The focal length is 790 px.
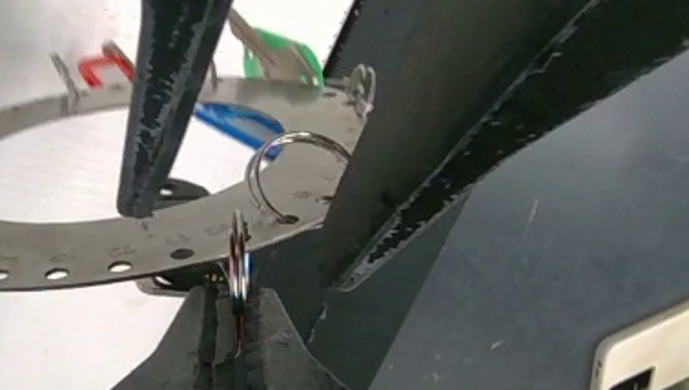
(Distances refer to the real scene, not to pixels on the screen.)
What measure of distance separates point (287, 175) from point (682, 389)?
646 mm

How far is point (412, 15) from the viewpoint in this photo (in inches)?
16.13

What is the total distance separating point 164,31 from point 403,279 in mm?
407

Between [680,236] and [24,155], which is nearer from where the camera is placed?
[24,155]

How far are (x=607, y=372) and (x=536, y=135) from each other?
1.937 ft

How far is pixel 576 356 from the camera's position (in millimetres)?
623

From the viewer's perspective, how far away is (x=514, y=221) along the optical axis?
1.700ft

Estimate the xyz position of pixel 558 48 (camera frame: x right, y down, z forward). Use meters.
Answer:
(0.020, -0.014, 0.080)

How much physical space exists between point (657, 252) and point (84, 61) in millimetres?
459

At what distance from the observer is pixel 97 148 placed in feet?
1.136

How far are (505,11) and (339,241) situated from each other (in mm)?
44

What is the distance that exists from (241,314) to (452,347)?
0.433 m

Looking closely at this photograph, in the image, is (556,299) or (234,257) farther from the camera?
(556,299)

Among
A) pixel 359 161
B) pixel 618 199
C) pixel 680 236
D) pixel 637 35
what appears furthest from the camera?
pixel 680 236

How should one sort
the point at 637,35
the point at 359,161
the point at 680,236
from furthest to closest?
the point at 680,236 → the point at 359,161 → the point at 637,35

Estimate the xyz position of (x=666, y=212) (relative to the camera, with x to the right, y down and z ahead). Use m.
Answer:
(0.230, 0.013, 0.603)

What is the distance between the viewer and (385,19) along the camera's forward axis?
40.2 centimetres

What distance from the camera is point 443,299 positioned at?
1.685 ft

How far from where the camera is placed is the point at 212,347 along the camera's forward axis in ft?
0.350

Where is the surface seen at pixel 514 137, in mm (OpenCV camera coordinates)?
(19, -6, 93)

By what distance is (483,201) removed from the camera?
1.624 feet

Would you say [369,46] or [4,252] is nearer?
[4,252]

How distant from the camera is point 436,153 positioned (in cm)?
9.6
